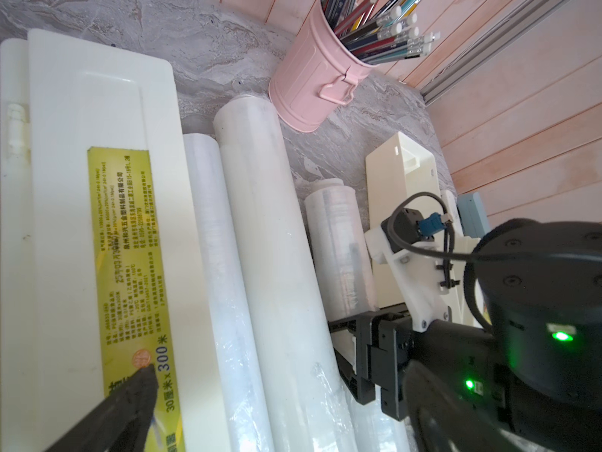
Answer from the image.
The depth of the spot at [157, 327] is 12.1 cm.
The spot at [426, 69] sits 63.3 cm from the camera.
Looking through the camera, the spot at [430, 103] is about 69.5 cm away.
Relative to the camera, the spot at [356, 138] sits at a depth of 43.4 cm.
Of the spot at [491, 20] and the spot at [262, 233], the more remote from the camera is the spot at [491, 20].
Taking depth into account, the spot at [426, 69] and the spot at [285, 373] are 70.1 cm apart.
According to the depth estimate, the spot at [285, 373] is 19.1 cm from the camera.
